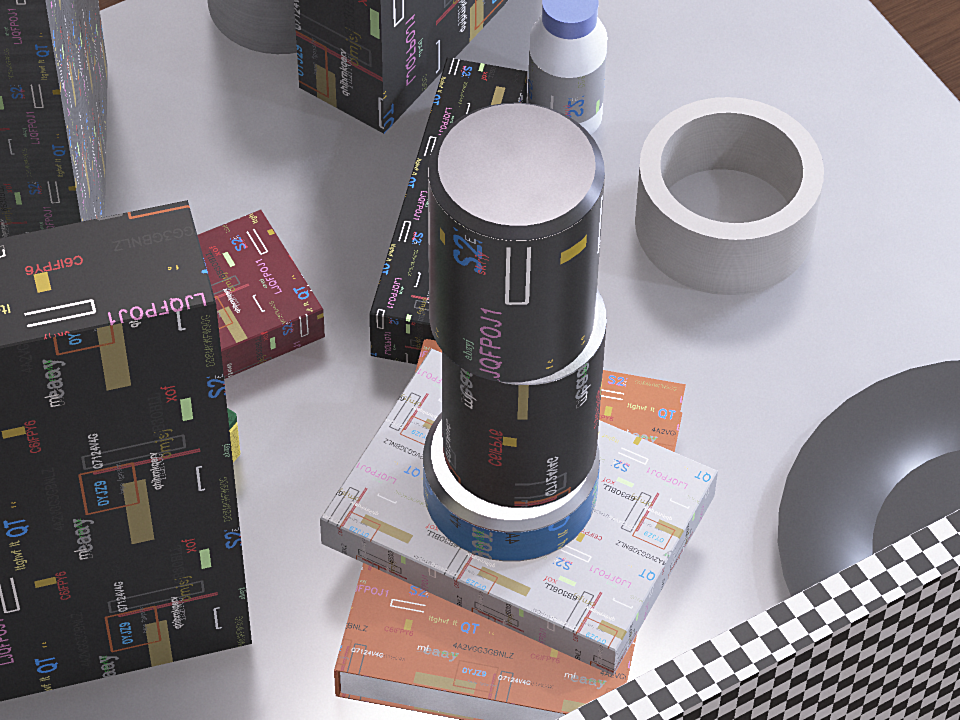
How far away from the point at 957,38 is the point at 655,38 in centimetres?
92.5

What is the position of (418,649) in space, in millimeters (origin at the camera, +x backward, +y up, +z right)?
(-1406, -139, -30)

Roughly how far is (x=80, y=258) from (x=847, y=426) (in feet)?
1.50

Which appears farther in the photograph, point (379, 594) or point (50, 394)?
point (379, 594)

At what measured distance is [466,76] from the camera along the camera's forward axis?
5.258ft

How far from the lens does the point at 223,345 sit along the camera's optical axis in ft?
4.95

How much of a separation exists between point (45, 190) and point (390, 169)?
248mm

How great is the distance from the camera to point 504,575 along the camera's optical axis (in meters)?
1.40

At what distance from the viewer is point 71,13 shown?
1445 millimetres

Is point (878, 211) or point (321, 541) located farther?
point (878, 211)

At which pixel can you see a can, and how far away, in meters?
(514, 240), 1.204 meters

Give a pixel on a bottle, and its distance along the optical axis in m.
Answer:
(569,60), 1.573 m

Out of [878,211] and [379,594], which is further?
[878,211]

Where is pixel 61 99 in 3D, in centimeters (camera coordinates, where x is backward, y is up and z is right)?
(-137.4, 12.2, -19.7)

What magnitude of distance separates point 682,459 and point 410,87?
12.05 inches

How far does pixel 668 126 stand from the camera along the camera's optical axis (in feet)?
5.15

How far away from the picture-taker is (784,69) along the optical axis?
165.9 cm

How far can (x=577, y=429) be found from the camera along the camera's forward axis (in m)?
1.34

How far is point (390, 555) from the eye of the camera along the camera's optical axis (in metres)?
1.41
